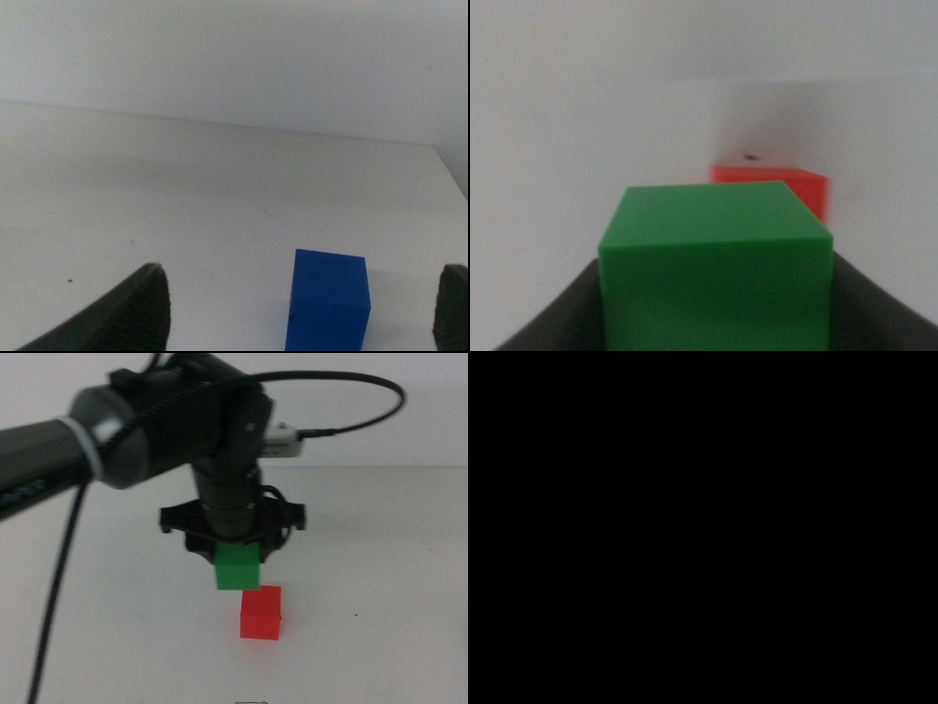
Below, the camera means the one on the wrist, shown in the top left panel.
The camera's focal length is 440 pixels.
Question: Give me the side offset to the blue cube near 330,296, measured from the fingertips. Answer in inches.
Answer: Right by 0.9 inches

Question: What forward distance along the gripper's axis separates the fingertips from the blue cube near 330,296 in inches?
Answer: 5.0 inches

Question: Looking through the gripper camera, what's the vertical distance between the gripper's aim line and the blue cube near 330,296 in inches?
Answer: Down by 3.5 inches

